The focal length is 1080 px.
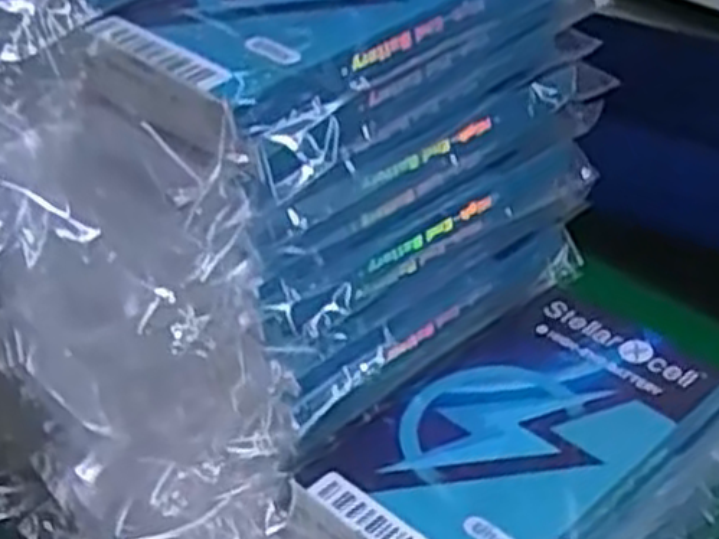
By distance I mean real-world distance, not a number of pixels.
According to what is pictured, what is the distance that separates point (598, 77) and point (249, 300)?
140 mm

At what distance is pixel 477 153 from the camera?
0.35 m

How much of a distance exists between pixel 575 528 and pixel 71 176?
17.9 centimetres

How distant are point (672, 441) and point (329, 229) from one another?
132mm

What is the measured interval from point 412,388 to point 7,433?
0.631ft

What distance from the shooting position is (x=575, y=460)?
0.33 m

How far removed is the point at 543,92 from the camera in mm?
350

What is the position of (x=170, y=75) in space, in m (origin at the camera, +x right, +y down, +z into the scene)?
(-0.049, -0.050, 0.288)

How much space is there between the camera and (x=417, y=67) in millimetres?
313

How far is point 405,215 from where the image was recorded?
0.33m

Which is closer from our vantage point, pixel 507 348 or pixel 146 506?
pixel 146 506

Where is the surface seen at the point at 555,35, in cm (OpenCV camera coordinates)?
(6.2, -7.4, 34.6)

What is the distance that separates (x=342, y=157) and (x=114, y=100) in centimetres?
7.5

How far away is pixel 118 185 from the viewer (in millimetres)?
306

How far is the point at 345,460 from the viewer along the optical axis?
13.16 inches

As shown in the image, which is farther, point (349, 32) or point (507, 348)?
point (507, 348)

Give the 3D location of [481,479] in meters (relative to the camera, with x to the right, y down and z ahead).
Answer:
(0.038, 0.065, 0.326)

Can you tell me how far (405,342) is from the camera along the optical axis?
1.171 ft

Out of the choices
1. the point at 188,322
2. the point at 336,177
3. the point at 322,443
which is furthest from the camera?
the point at 322,443

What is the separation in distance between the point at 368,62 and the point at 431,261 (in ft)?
0.26

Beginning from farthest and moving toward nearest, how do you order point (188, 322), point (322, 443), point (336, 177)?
point (322, 443) → point (336, 177) → point (188, 322)

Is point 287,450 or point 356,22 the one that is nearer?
point 356,22

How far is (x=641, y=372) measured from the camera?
36.0cm
